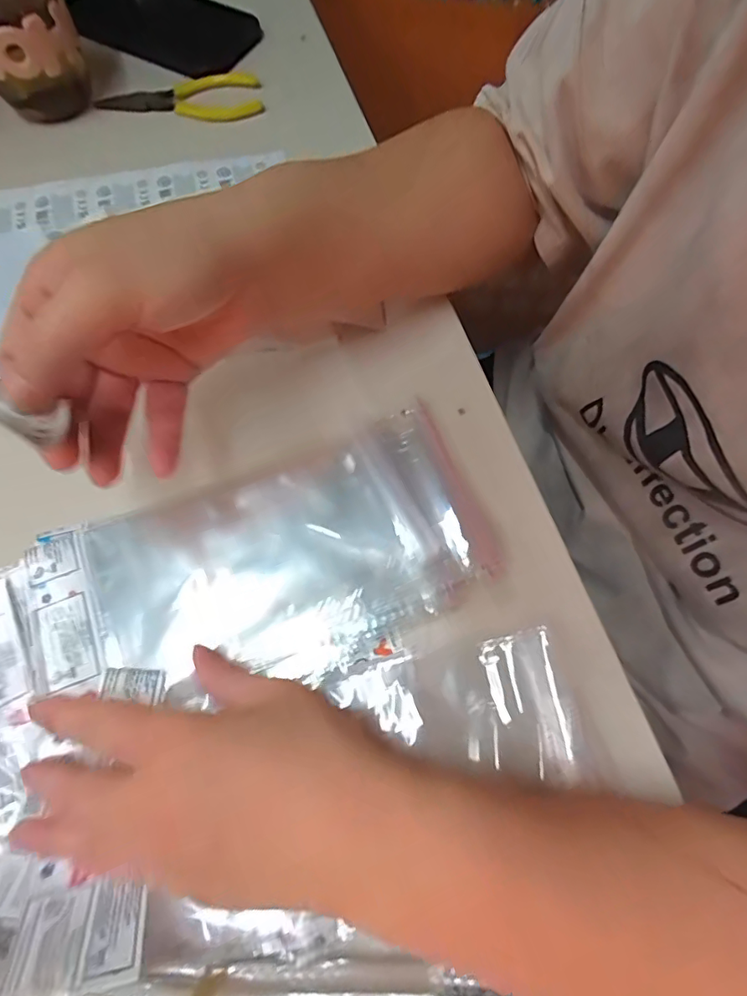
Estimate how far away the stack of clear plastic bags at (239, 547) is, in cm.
28.4
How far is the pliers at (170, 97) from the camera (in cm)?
43.5
